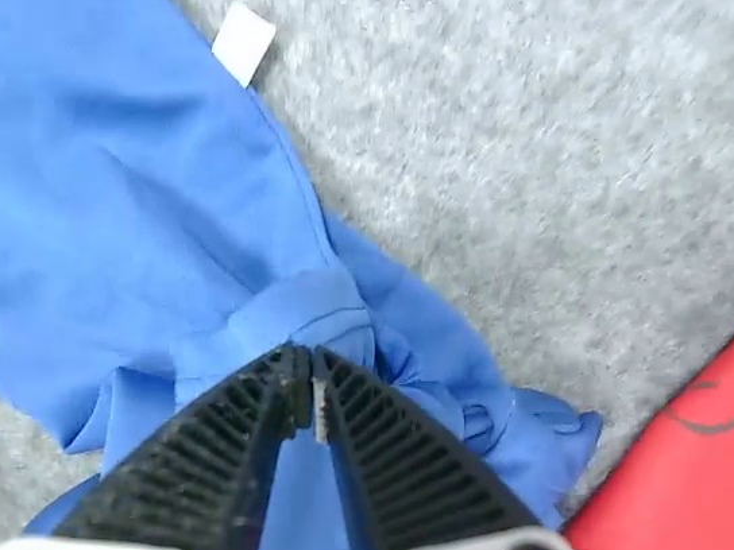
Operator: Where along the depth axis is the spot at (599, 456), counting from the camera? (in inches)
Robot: 8.5
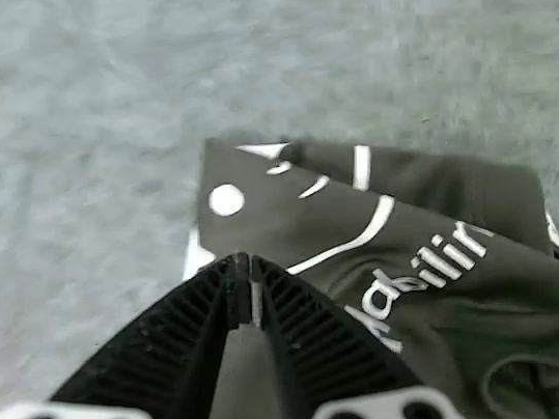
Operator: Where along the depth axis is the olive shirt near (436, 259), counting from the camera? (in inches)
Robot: 6.5
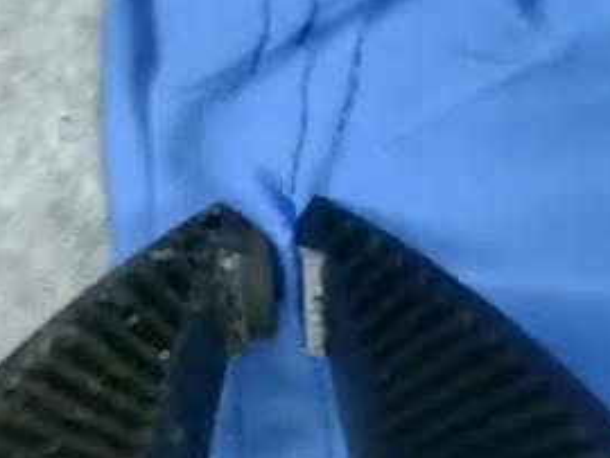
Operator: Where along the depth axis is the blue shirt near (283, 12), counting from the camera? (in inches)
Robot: 4.5
